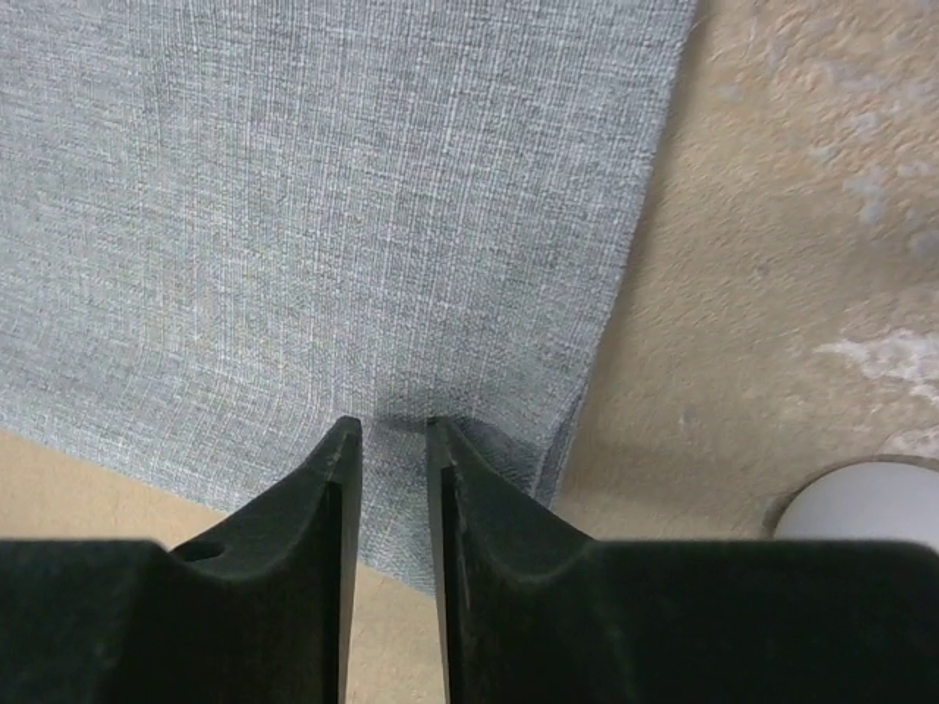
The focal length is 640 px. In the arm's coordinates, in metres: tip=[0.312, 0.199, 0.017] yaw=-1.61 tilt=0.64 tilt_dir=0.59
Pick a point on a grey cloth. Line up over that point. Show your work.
Grey cloth: pixel (179, 226)
Where the gripper would land: (399, 421)
Gap right in the image: about -0.059 m
Gap up in the image: about 0.043 m
Image right, in the arm's axes = (cos(yaw), sin(yaw)) = (cos(-1.61), sin(-1.61)) = (-0.039, -0.999)
Image up, in the arm's axes = (-sin(yaw), cos(yaw)) = (0.999, -0.039)
Move = gap right * image right + gap up * image up = -0.059 * (-0.039, -0.999) + 0.043 * (0.999, -0.039) = (0.045, 0.057) m
New position = tip + move = (0.312, 0.199) + (0.045, 0.057) = (0.357, 0.256) m
Distance to move = sqrt(0.045^2 + 0.057^2) = 0.073 m
Lined up already (within 0.02 m)? 0.073 >= 0.02, so no
